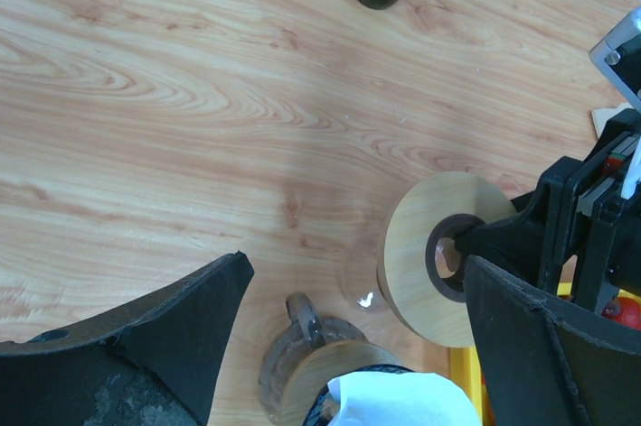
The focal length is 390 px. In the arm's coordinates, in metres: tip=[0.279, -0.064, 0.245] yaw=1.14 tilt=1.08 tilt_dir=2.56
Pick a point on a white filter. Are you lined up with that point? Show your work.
White filter: at (399, 402)
Spot straight below the gripper: (281, 274)
Error right in the image ≈ 0.043 m
Error up in the image ≈ -0.068 m
Image right, in the arm's axes = (cos(yaw), sin(yaw)) = (cos(1.14), sin(1.14)) = (0.418, 0.909)
Image up, in the arm's axes = (-sin(yaw), cos(yaw)) = (-0.909, 0.418)
Move = error right · image right + error up · image up = 0.043 · (0.418, 0.909) + (-0.068) · (-0.909, 0.418) = (0.080, 0.011) m
New position = tip + move = (0.279, -0.064) + (0.080, 0.011) = (0.359, -0.053) m
Distance to move = √(0.080² + 0.011²) = 0.081 m
Lined up (within 0.02 m)? 0.081 ≥ 0.02, so no
